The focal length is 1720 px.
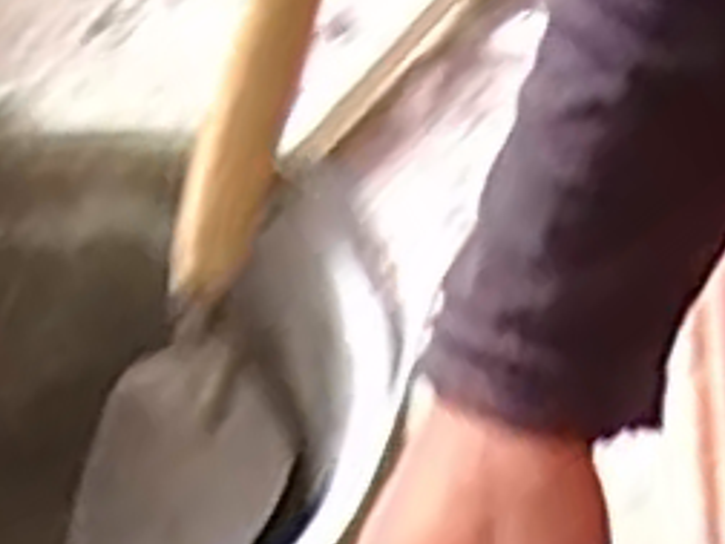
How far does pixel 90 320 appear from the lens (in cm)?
74.8

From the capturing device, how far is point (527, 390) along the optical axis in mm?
442

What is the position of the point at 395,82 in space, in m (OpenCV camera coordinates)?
(0.018, -0.102, 0.916)

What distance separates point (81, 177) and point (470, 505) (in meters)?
0.295

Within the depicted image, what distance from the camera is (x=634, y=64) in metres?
0.435

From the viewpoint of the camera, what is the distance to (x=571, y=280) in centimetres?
44.3

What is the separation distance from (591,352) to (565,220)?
1.47 inches

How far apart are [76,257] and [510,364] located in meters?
0.314

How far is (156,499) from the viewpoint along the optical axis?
0.678 metres

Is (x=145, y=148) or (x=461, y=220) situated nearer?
(x=145, y=148)

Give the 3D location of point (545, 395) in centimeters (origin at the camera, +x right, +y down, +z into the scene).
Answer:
(4.7, 3.2, 44.5)

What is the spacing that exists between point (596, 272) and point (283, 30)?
21.1cm

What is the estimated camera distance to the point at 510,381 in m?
0.440

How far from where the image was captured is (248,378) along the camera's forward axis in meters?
0.671

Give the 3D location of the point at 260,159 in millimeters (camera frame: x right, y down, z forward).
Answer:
(-37, -41, 630)

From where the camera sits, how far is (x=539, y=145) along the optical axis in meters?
0.445

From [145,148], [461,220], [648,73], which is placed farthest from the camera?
[461,220]

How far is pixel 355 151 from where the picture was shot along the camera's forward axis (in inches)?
35.17

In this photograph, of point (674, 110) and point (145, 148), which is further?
point (145, 148)

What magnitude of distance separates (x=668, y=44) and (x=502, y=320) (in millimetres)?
83

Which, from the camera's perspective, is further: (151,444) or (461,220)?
(461,220)

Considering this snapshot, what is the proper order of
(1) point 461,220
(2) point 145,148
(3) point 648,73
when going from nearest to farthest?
(3) point 648,73 < (2) point 145,148 < (1) point 461,220

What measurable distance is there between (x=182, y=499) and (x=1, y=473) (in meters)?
0.147
